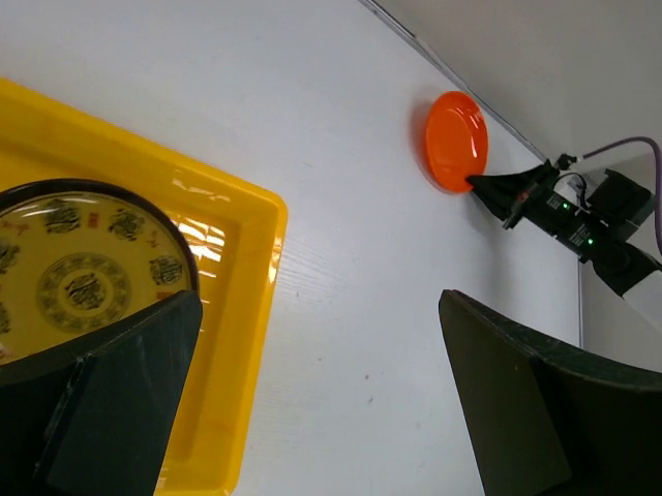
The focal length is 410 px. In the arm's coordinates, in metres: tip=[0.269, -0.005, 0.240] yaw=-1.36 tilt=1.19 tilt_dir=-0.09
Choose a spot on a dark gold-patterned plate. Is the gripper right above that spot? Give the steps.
Dark gold-patterned plate: pixel (83, 279)
Going straight down, the gripper lands at: (160, 319)
Gap right in the picture ≈ -0.061 m
Gap up in the picture ≈ 0.024 m
Picture right, in the arm's axes = (cos(yaw), sin(yaw)) = (cos(-1.36), sin(-1.36)) = (0.209, -0.978)
Picture up, in the arm's axes = (-sin(yaw), cos(yaw)) = (0.978, 0.209)
Move = gap right · picture right + gap up · picture up = -0.061 · (0.209, -0.978) + 0.024 · (0.978, 0.209) = (0.011, 0.065) m
Goal = tip + move = (0.269, -0.005) + (0.011, 0.065) = (0.280, 0.060) m
Distance to move = √(0.011² + 0.065²) = 0.066 m
Lined up (within 0.02 m)? 0.066 ≥ 0.02, so no
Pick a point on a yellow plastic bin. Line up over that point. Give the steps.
Yellow plastic bin: pixel (264, 269)
Going straight down, the gripper lands at: (160, 319)
Gap right in the picture ≈ 0.069 m
Gap up in the picture ≈ 0.042 m
Picture right, in the arm's axes = (cos(yaw), sin(yaw)) = (cos(-1.36), sin(-1.36)) = (0.209, -0.978)
Picture up, in the arm's axes = (-sin(yaw), cos(yaw)) = (0.978, 0.209)
Move = gap right · picture right + gap up · picture up = 0.069 · (0.209, -0.978) + 0.042 · (0.978, 0.209) = (0.055, -0.059) m
Goal = tip + move = (0.269, -0.005) + (0.055, -0.059) = (0.324, -0.064) m
Distance to move = √(0.055² + (-0.059)²) = 0.081 m
Already lined up (within 0.02 m)? 0.081 ≥ 0.02, so no
